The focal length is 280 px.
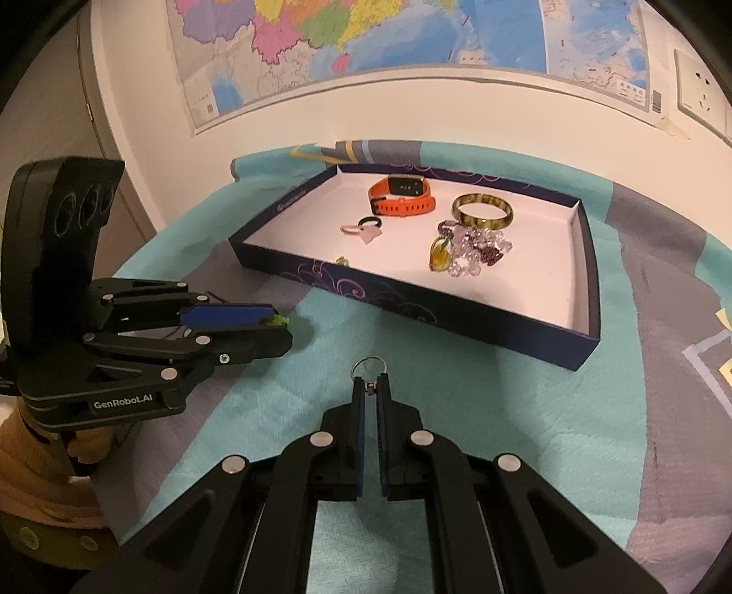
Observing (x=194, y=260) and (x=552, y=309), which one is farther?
(x=194, y=260)

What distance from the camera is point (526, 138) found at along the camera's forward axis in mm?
248

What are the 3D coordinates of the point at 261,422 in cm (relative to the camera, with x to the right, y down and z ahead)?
(-6.1, 6.1, 14.5)

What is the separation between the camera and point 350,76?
293 millimetres

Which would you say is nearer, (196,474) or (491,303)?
(196,474)

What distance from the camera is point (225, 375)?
17.0 centimetres

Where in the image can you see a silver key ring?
(370, 364)

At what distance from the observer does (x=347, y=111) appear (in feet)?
1.119

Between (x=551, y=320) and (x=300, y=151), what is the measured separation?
450 mm

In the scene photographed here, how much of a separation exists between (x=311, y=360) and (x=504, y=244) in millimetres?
170

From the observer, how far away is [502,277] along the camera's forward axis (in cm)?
18.8

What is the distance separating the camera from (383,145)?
1.129ft

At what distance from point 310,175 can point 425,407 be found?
0.427 m

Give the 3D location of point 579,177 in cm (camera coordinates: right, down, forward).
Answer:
(24.9, -16.3, 22.9)

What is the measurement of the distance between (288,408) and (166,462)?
0.098 metres

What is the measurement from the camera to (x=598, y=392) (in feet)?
0.386

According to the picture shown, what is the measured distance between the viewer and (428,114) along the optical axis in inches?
11.53

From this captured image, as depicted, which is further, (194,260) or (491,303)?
(194,260)
